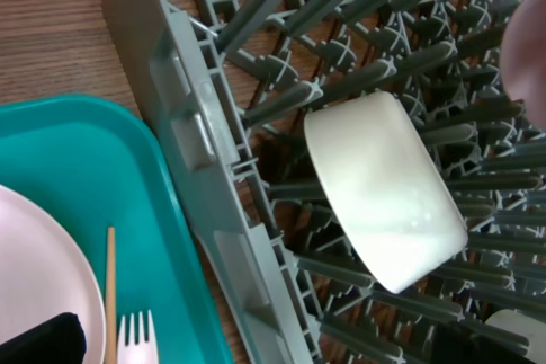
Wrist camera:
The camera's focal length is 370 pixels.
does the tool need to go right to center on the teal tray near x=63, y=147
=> no
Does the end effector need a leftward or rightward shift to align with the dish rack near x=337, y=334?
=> right
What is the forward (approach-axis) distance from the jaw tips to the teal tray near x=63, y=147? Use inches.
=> 6 inches
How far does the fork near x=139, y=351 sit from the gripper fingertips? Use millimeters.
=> 165 millimeters
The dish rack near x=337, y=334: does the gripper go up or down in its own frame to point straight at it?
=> down
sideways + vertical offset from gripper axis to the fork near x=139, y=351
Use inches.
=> left 3 inches, down 4 inches
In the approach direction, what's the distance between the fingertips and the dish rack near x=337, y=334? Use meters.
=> 0.11 meters
